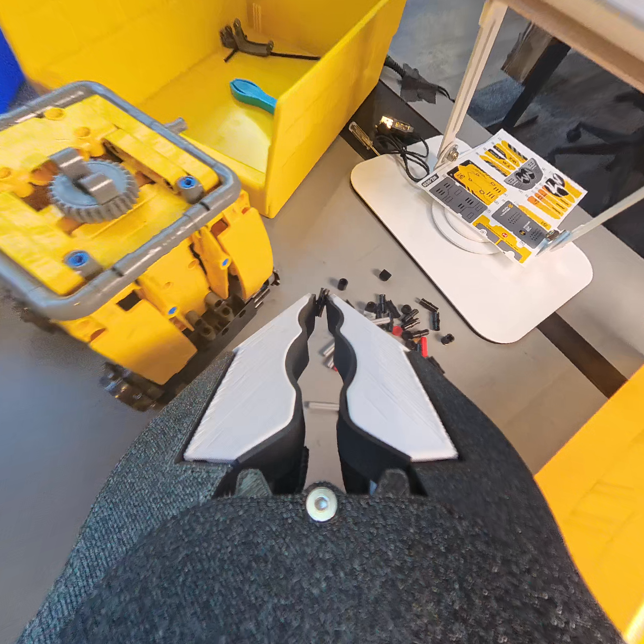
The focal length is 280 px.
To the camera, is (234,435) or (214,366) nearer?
(234,435)

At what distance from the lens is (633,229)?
4.473 feet

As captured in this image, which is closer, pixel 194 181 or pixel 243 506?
pixel 243 506

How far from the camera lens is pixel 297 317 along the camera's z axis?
0.375ft

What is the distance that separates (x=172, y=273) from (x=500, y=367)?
0.240 meters

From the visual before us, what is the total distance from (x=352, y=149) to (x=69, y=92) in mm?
246

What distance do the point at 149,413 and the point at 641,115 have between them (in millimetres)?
2926

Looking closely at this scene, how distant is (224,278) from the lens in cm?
14.5

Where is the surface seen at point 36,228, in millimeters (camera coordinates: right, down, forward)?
(-97, -32, 96)

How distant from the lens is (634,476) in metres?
0.131

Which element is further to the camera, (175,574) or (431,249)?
(431,249)

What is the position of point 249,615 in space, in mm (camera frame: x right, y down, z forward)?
(-10, 42, 39)

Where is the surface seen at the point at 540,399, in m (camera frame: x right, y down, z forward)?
(0.171, 0.061, 0.215)

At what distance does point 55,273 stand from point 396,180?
286 mm

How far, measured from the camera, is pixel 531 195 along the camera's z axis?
0.308 m

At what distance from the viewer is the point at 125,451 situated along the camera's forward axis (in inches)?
6.62

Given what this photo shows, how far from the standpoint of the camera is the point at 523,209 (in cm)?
28.8

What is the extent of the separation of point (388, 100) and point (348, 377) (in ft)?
1.292

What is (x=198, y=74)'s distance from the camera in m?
0.314

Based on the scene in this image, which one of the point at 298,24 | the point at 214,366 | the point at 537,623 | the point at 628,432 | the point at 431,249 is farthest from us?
the point at 298,24

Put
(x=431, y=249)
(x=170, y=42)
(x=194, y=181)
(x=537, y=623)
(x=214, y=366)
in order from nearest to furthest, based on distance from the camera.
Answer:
(x=537, y=623) < (x=214, y=366) < (x=194, y=181) < (x=431, y=249) < (x=170, y=42)

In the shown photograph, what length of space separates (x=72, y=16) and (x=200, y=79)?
0.376 ft

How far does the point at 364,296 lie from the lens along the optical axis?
23.2 centimetres
